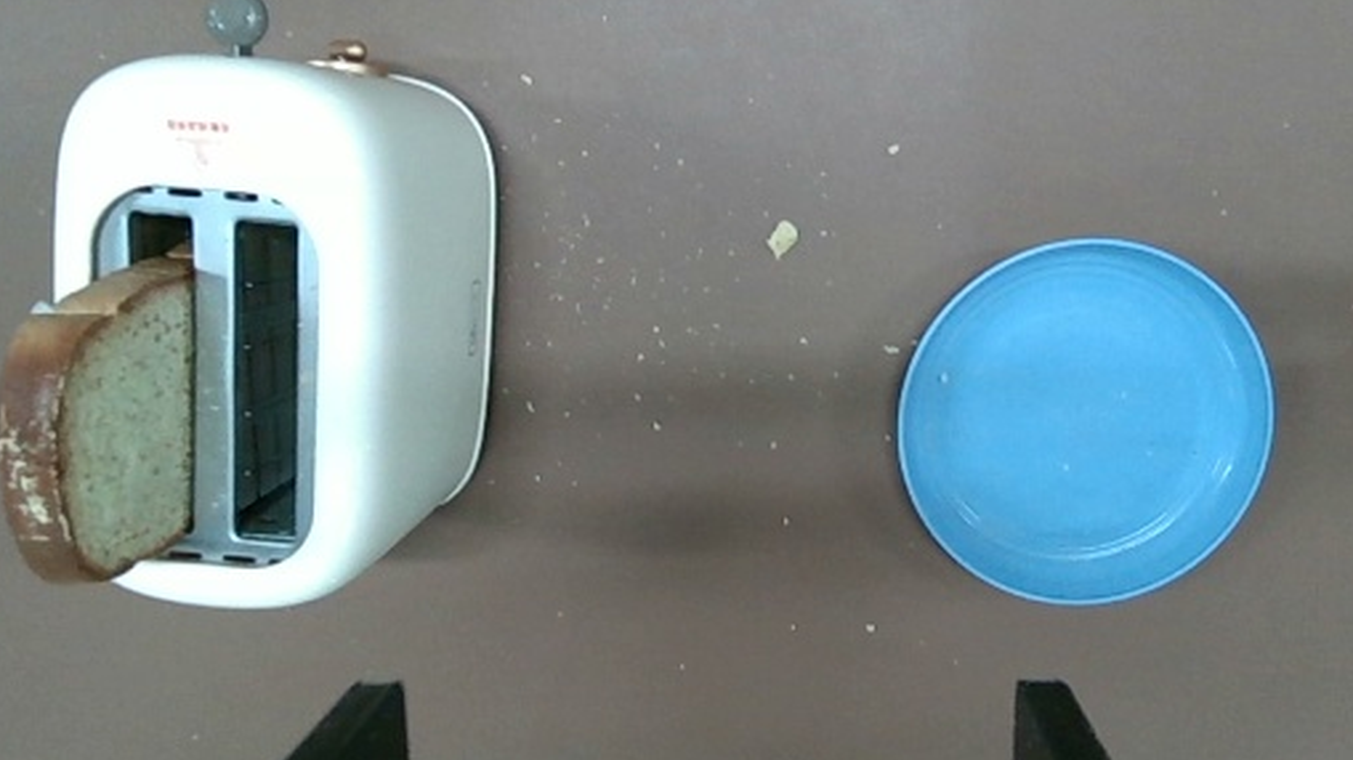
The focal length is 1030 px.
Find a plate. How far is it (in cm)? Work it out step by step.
Location: (1085, 394)
Edges: (899, 422), (1271, 422)
Size in pixels = 1271 - 899 = 372 px
Actual size ~ 19.7 cm
Depth = focal length * actual size / size in pixels = 1030 * 19.7 / 372 = 54.5 cm
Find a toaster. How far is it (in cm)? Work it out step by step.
Location: (330, 195)
Edges: (275, 59), (275, 604)
Size in pixels = 604 - 59 = 545 px
Actual size ~ 21.6 cm
Depth = focal length * actual size / size in pixels = 1030 * 21.6 / 545 = 40.8 cm
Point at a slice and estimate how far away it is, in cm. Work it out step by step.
Location: (94, 394)
Edges: (95, 283), (95, 580)
Size in pixels = 580 - 283 = 297 px
Actual size ~ 10.4 cm
Depth = focal length * actual size / size in pixels = 1030 * 10.4 / 297 = 36.1 cm
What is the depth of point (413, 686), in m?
0.593
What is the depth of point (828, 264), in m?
0.554
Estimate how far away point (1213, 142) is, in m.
0.543
